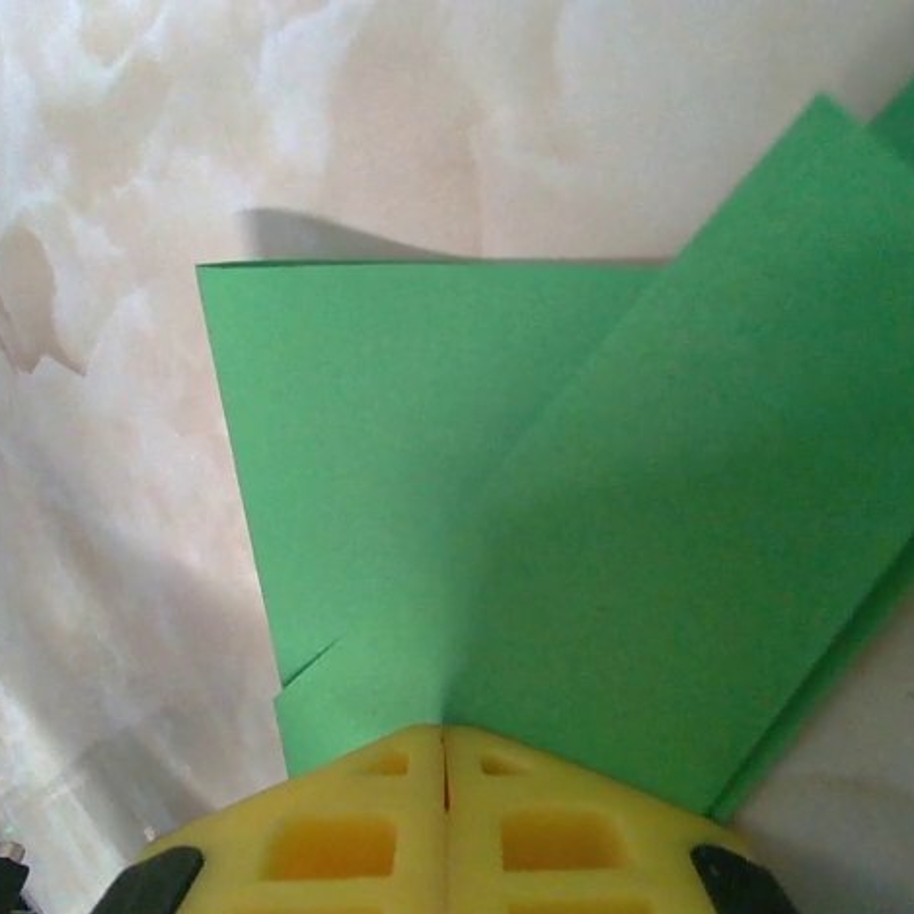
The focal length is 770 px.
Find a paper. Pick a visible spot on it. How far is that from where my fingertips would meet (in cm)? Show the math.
Where the fingertips would meet: pixel (446, 765), depth ≈ 9.3 cm
Paper: pixel (628, 573), depth ≈ 6.5 cm
Forward = object depth - fingertip depth = 6.5 - 9.3 = -2.8 cm
Right of the fingertips ≈ 1.5 cm
Down from the fingertips ≈ -2.7 cm
Straight-line distance = √(forward² + right² + down²) = √((-2.8)² + 1.5² + (-2.7)²) = 4.2 cm
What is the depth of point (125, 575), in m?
0.15
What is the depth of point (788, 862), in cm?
6.5
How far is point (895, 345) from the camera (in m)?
0.05
